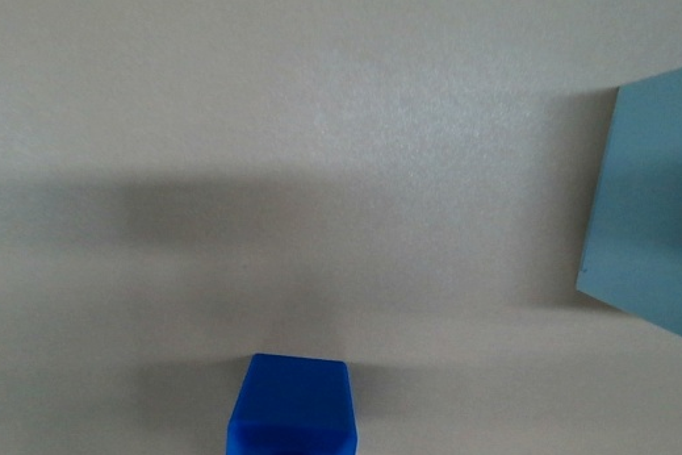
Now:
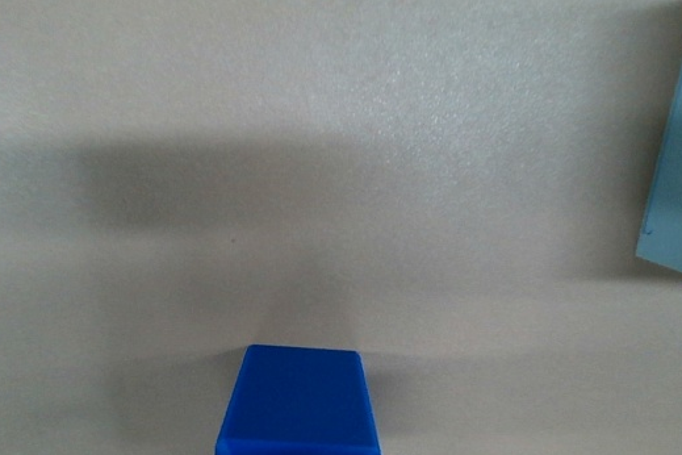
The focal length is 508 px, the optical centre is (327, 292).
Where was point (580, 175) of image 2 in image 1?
[528, 222]
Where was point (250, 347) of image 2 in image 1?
[255, 356]
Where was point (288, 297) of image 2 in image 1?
[288, 315]
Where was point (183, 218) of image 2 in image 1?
[205, 247]
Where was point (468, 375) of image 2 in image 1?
[437, 385]
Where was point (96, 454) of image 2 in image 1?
[120, 444]
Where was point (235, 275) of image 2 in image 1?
[245, 295]
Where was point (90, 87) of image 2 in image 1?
[136, 141]
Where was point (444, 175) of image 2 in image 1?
[418, 219]
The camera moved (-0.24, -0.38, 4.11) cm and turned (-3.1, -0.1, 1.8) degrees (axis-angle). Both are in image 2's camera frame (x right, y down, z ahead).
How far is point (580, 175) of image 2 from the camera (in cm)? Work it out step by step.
In image 1: (528, 222)
Lens distortion: small
With the camera's turn undone = (528, 222) rotated by (3.1, 0.1, -1.8) degrees = (528, 187)
Shift in x = 528 - 580 = -52 px
Pixels from centre = 528 - 327 = 201 px
Depth = (focal length * move right - pixels from centre * move ahead) / shift = (508 * (-0.24) - 201 * 4.11) / (-52) = (-121.92 - 826.11) / (-52) = -948.03 / (-52) = 18.2 cm
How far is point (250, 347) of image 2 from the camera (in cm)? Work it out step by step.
In image 1: (255, 356)
Lens distortion: small
With the camera's turn undone = (255, 356) rotated by (3.1, 0.1, -1.8) degrees = (258, 330)
Shift in y = 330 - 347 = -17 px
Pixels from centre = 330 - 292 = 38 px
Depth = (focal length * move down - pixels from centre * move ahead) / shift = (508 * (-0.38) - 38 * 4.11) / (-17) = (-193.04 - 156.18) / (-17) = -349.22 / (-17) = 20.5 cm
